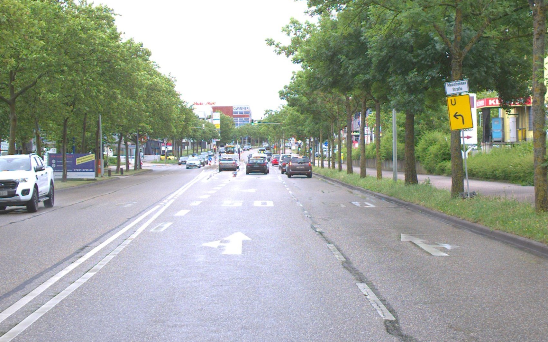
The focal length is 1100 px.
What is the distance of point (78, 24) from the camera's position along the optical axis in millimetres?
50452

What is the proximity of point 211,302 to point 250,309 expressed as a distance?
71 cm

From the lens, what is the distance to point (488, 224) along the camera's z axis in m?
23.5

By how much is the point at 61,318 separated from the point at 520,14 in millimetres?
22223

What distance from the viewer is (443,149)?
7112 centimetres

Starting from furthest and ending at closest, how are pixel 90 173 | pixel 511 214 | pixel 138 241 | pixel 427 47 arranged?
1. pixel 90 173
2. pixel 427 47
3. pixel 511 214
4. pixel 138 241

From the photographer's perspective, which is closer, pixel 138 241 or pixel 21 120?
pixel 138 241

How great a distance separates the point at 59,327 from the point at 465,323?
12.3 ft

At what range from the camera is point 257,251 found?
1782cm

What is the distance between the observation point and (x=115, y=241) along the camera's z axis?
63.9 feet

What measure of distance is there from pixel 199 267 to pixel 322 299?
3.74 metres

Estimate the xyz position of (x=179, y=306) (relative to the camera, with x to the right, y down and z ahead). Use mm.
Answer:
(-976, 1385, 11339)

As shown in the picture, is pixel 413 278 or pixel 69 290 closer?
pixel 69 290

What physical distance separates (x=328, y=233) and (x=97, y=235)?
4.58m

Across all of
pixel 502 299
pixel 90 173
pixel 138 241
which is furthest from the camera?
pixel 90 173

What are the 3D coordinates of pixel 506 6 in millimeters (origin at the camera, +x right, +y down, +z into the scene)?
(6099, -4285, 28889)

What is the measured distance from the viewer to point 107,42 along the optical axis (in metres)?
52.0

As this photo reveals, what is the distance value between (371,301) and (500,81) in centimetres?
2595

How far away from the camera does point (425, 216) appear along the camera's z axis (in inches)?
1122

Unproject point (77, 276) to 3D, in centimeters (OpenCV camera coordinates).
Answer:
(-250, 134, 1403)

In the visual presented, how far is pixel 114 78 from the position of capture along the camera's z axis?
2100 inches

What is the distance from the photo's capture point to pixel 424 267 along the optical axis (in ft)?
51.1

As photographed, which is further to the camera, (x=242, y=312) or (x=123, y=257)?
(x=123, y=257)
